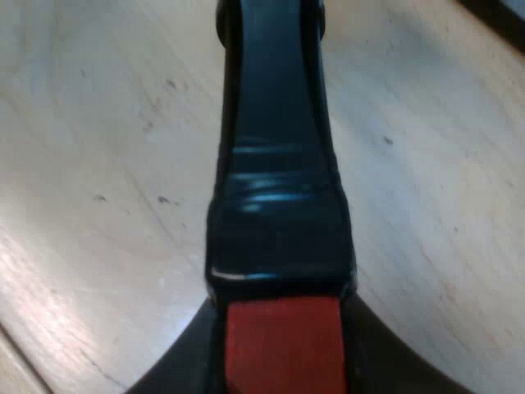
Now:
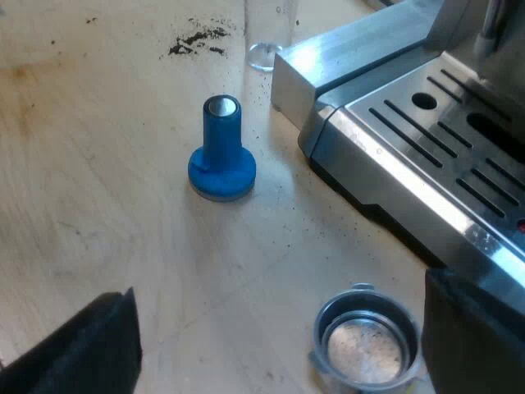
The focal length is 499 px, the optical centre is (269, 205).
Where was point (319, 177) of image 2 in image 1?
out of view
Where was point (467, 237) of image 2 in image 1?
out of view
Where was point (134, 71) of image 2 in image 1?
out of view
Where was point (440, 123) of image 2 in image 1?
out of view
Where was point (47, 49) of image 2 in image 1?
out of view
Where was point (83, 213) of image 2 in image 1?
out of view
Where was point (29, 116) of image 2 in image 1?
out of view
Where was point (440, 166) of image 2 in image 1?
out of view
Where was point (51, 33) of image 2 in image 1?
out of view
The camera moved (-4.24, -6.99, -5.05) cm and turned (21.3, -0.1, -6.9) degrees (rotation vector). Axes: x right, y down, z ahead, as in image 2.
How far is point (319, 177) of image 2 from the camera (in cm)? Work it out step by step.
Match in image 1: out of view, so can't triangulate
Depth by eye ≈ 39.4 cm
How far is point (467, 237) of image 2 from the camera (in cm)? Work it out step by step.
Match in image 1: out of view, so can't triangulate
Depth by eye ≈ 30.6 cm
